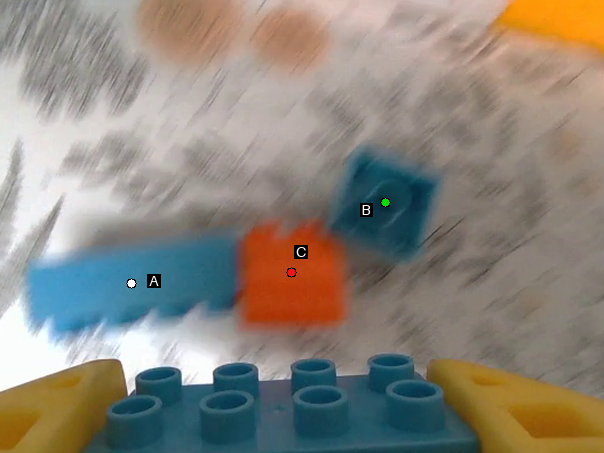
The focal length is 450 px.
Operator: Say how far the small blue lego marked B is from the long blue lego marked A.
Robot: Somewhere around 8.7 centimetres.
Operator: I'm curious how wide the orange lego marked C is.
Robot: The orange lego marked C: about 3.4 centimetres.
